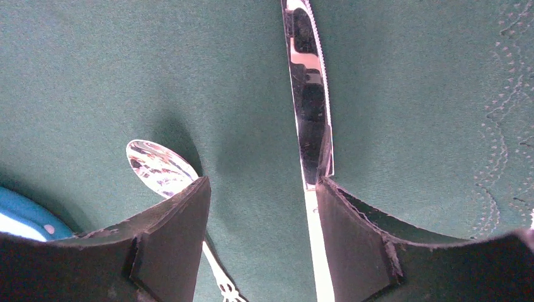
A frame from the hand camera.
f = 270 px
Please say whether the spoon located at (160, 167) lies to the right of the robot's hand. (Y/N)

N

